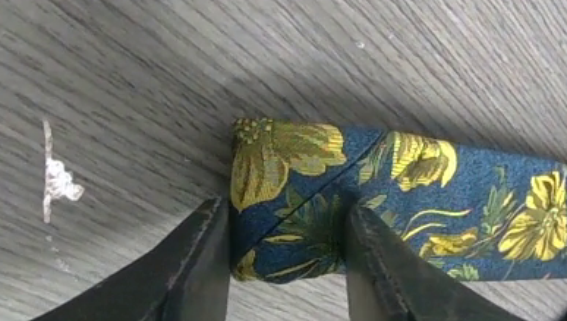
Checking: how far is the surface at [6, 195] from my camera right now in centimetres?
13.2 cm

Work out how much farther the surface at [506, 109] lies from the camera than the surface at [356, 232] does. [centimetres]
6.6 cm

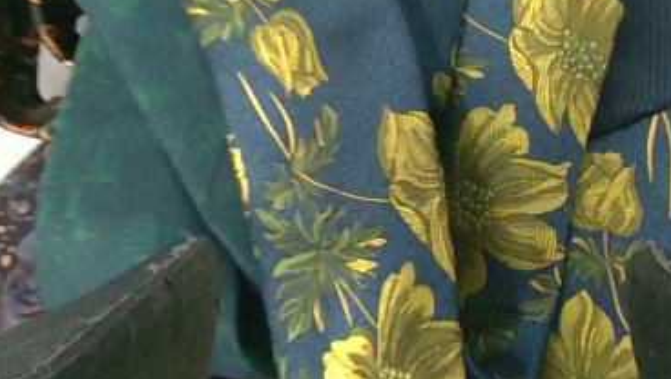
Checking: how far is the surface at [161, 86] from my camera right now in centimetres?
19.7 cm

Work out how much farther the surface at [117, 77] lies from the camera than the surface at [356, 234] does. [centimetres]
4.0 cm

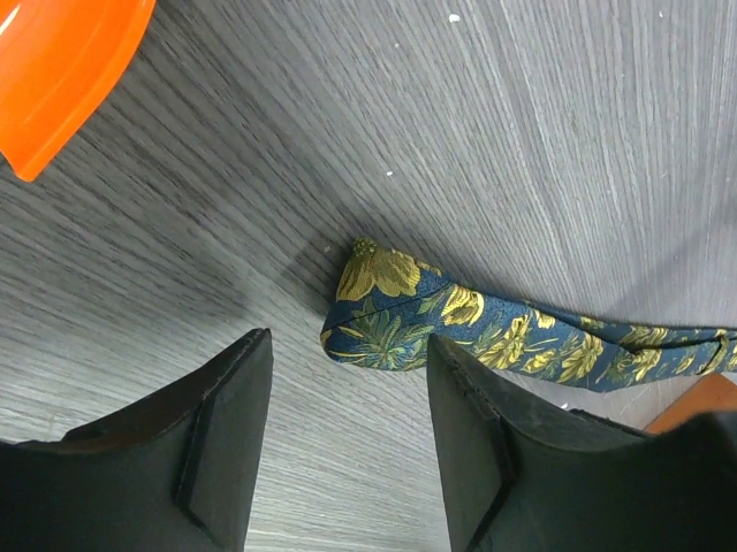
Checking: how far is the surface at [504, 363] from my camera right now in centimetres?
23.9 cm

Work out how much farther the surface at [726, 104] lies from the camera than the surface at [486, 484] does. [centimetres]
15.7 cm

